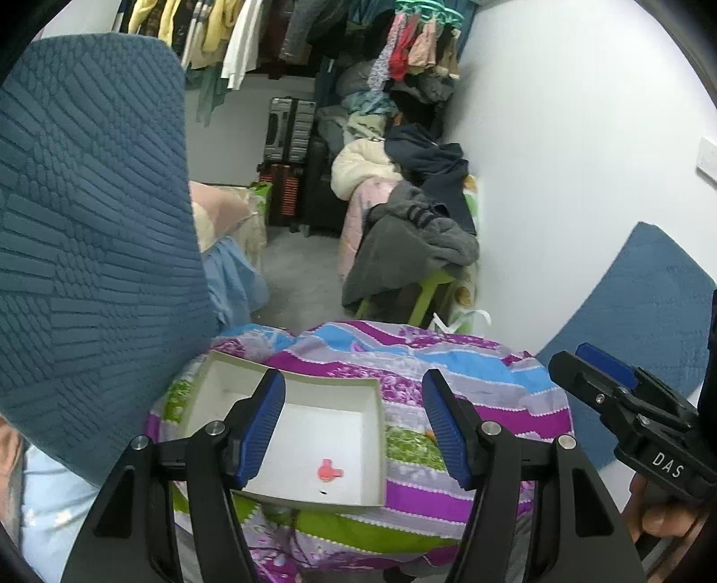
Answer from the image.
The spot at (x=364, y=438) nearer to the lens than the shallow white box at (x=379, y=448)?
No.
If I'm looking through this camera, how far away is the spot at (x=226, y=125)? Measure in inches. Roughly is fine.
66 inches.
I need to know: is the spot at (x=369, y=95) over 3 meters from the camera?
No.
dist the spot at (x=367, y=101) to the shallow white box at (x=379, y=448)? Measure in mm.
1597 millimeters.
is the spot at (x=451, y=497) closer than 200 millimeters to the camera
No.
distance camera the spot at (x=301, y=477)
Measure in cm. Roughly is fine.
33 centimeters.
